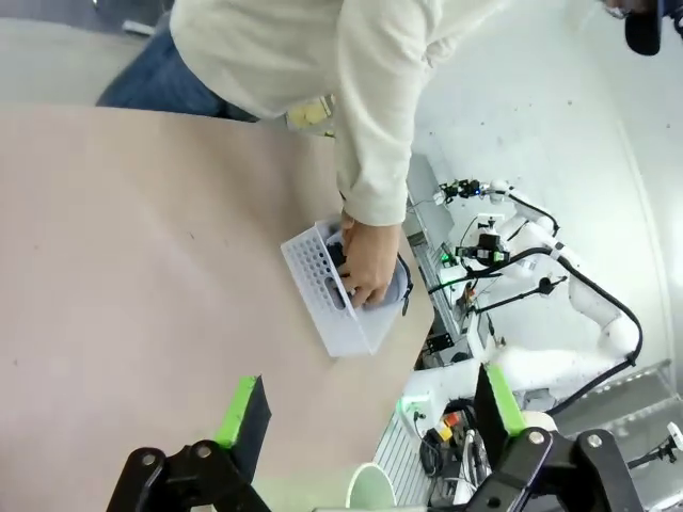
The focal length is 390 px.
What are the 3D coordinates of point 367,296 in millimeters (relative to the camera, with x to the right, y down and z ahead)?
(40, 51, 583)

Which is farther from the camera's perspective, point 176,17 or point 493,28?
point 493,28

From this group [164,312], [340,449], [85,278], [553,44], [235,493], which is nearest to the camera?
[235,493]

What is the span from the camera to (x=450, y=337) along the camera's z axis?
6.950 feet

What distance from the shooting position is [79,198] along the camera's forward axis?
298 millimetres

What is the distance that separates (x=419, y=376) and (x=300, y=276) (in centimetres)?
68.4

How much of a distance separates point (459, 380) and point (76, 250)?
1.000m

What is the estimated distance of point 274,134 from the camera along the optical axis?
674mm

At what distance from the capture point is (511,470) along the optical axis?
7.6cm

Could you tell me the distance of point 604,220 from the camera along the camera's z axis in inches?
108.69

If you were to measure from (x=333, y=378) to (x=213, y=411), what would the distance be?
254mm

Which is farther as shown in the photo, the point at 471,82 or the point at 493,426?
the point at 471,82

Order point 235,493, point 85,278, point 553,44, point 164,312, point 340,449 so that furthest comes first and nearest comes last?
point 553,44, point 340,449, point 164,312, point 85,278, point 235,493

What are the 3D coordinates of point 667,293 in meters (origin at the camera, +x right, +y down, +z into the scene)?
(3.011, 0.294, 2.651)

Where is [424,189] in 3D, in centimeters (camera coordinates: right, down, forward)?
(48.4, -42.5, 219.7)

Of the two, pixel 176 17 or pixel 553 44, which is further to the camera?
pixel 553 44

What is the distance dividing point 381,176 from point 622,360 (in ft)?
2.848

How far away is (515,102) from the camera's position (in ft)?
9.127

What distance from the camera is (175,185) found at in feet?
1.382

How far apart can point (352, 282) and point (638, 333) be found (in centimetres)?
84.9

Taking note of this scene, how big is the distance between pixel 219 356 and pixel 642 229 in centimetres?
355.7

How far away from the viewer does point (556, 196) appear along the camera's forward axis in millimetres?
2896

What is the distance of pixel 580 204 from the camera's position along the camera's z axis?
282.1cm
